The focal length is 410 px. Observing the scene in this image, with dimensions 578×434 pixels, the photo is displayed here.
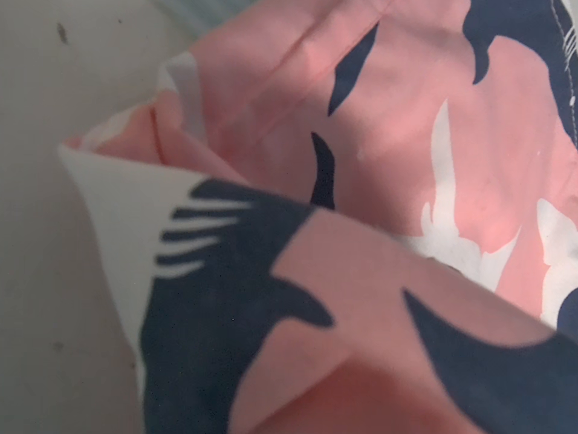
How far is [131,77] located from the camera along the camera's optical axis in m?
0.10

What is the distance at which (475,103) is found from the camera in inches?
4.91

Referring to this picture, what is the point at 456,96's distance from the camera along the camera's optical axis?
12.1cm

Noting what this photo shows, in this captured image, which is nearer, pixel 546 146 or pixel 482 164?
pixel 482 164

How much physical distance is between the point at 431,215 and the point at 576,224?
0.327 ft

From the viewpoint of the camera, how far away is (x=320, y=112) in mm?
103

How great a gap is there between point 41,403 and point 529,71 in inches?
6.69

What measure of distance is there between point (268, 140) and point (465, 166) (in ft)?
0.21

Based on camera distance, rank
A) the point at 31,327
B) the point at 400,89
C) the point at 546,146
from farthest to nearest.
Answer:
1. the point at 546,146
2. the point at 400,89
3. the point at 31,327

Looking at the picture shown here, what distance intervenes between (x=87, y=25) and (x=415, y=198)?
0.09 m

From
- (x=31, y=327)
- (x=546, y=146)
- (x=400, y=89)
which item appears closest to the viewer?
(x=31, y=327)

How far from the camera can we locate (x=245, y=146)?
0.10 metres

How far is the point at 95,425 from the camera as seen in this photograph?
0.09m

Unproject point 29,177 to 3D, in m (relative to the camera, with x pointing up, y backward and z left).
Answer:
(0.007, -0.091, 0.054)

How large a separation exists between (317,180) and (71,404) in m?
0.07

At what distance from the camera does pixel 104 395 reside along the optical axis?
0.312 ft

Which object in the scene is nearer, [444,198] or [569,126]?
[444,198]

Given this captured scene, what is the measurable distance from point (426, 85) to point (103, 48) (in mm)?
82

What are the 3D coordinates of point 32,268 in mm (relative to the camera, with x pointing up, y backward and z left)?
(-11, -90, 54)

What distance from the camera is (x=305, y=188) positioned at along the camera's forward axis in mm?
100

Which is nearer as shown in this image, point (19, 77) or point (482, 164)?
point (19, 77)

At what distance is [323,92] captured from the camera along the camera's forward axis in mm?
104

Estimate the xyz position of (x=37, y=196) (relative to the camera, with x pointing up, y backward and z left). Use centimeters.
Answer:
(0.4, -9.2, 5.3)
